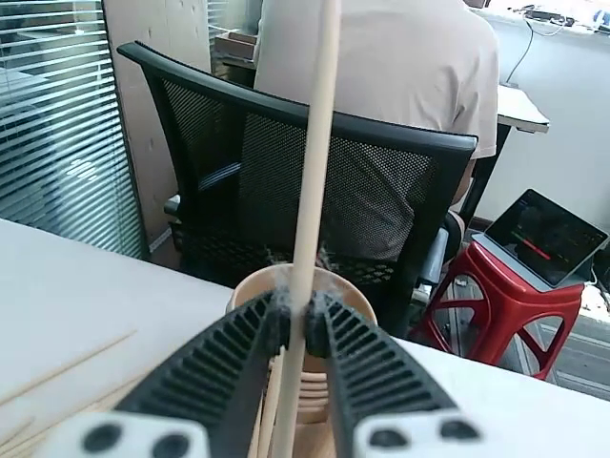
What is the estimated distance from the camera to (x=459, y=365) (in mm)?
444

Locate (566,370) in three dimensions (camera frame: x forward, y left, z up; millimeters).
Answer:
(1460, -898, -498)

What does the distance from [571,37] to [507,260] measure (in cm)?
90.7

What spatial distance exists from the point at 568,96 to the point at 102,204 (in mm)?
1618

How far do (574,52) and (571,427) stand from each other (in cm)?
152.6

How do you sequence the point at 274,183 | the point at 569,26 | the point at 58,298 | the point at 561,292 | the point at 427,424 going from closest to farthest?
1. the point at 427,424
2. the point at 58,298
3. the point at 274,183
4. the point at 561,292
5. the point at 569,26

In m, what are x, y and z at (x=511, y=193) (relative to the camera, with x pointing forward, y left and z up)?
(1.857, -0.903, 0.126)

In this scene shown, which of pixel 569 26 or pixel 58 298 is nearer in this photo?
pixel 58 298

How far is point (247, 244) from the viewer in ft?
2.33

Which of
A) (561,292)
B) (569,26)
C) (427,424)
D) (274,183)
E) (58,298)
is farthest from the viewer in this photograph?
(569,26)

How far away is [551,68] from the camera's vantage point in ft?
5.09

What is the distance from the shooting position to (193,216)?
0.72 m

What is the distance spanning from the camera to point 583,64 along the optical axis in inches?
59.90

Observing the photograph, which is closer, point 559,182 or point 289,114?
point 289,114

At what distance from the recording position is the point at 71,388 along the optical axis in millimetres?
382

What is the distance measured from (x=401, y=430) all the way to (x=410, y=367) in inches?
0.78

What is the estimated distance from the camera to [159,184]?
1176 millimetres

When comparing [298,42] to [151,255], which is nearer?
[298,42]

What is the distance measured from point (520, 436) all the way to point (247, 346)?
0.39 metres

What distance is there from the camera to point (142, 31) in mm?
941

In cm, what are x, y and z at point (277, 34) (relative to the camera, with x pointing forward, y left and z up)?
(64.5, 3.3, 27.9)

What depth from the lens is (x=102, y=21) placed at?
892mm

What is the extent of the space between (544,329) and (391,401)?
1.63 m
